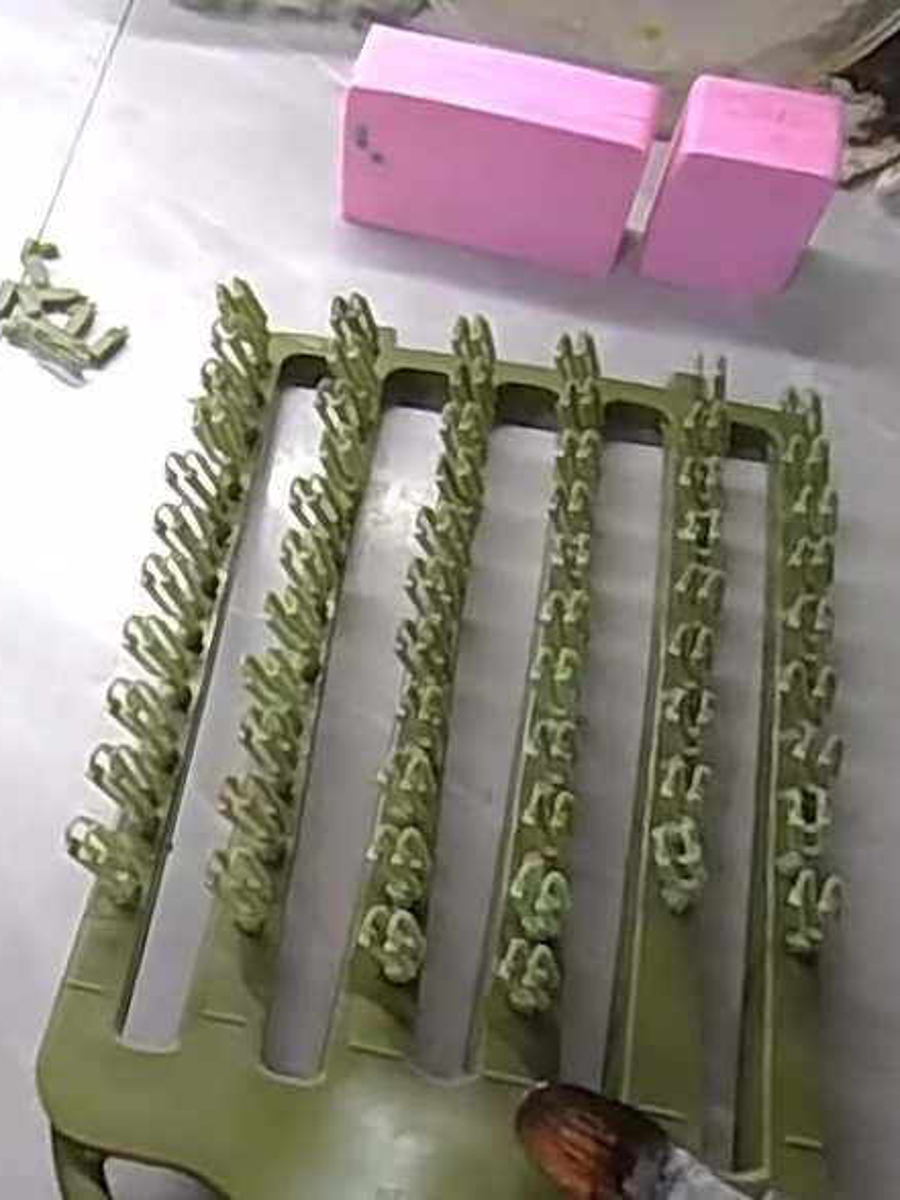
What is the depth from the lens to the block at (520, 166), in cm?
47.1
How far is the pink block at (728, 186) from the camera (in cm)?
45.7
